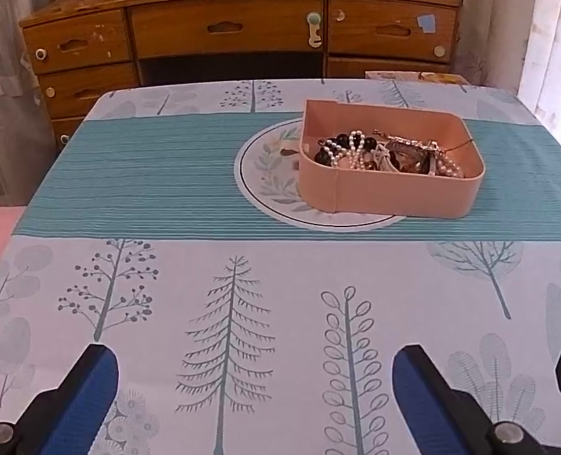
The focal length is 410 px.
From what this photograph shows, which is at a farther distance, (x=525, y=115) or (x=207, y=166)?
(x=525, y=115)

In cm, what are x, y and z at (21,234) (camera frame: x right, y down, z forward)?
(-26.3, 0.7, 36.4)

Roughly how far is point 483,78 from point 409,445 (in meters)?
0.967

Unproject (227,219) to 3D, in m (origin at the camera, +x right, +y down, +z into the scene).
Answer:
(-0.049, -0.008, 0.377)

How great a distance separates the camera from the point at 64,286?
31.9cm

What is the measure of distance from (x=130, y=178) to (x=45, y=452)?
0.393m

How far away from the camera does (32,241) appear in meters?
0.358

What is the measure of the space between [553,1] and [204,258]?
0.742 meters

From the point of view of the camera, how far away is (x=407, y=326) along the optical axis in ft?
0.947

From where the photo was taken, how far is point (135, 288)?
318mm

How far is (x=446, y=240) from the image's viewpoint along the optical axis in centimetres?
35.1

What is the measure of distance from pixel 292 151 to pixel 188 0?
68.7 cm

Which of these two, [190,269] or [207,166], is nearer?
[190,269]

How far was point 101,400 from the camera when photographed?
97mm

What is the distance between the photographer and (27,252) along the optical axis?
1.138 feet

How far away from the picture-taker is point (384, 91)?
575 millimetres

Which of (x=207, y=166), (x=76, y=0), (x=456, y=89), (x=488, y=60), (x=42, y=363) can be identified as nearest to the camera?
(x=42, y=363)

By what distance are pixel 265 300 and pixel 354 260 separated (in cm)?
8.2

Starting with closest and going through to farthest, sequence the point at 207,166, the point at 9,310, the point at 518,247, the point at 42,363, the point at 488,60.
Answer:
the point at 42,363
the point at 9,310
the point at 518,247
the point at 207,166
the point at 488,60

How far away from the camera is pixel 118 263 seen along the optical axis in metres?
0.338

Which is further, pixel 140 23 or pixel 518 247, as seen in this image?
pixel 140 23

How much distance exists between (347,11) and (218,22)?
320mm

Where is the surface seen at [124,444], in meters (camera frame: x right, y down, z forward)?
(-0.098, 0.139, 0.224)
